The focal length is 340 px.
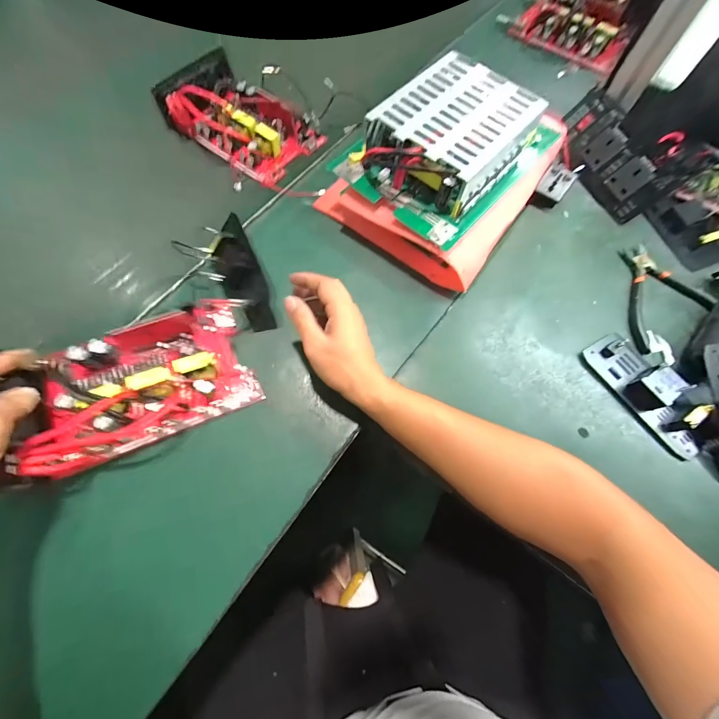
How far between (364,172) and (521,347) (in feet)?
0.924

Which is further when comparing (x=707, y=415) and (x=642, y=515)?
(x=707, y=415)

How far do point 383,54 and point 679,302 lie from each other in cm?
73.0

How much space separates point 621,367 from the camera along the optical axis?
0.374 meters

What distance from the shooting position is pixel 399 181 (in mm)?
387

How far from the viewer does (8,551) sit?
30.6 centimetres

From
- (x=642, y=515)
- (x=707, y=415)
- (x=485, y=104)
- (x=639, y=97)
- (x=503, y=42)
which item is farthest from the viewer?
(x=503, y=42)

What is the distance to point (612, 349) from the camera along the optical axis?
0.374 meters

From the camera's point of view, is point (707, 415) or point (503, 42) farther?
point (503, 42)

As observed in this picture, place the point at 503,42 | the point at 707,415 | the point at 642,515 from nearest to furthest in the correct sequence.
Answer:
1. the point at 642,515
2. the point at 707,415
3. the point at 503,42

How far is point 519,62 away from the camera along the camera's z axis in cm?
59.4

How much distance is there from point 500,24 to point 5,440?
92.3 cm

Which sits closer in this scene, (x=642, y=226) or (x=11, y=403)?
(x=11, y=403)

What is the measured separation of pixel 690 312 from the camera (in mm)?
390

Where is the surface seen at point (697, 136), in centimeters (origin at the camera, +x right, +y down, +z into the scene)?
(45.3, -29.8, 45.0)

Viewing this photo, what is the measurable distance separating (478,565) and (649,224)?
515 millimetres

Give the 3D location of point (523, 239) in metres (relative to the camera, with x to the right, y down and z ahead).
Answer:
(0.220, -0.160, 0.450)

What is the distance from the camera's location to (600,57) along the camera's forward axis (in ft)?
1.931

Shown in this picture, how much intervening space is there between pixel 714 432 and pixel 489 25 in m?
0.746

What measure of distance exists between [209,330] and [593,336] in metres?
0.440

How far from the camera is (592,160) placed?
0.471 meters

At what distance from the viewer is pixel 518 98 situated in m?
0.382

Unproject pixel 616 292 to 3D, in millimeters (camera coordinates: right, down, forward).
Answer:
(321, -83, 420)
